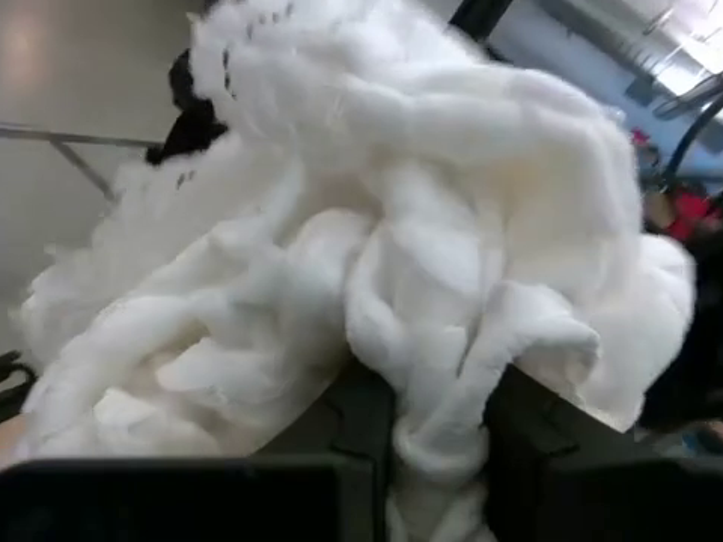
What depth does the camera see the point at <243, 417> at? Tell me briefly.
Its depth is about 9.1 centimeters.
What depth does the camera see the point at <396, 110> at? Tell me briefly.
Its depth is about 8.8 centimeters.
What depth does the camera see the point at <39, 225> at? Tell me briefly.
Its depth is about 170.7 centimeters.
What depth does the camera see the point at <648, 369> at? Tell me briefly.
Its depth is about 9.6 centimeters.
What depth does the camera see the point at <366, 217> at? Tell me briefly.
Its depth is about 9.4 centimeters.
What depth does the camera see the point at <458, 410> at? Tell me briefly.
Its depth is about 7.7 centimeters.
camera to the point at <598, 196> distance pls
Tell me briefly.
Looks like 9.2 centimeters.
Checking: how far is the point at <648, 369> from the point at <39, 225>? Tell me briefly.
Roughly 200.5 centimeters.
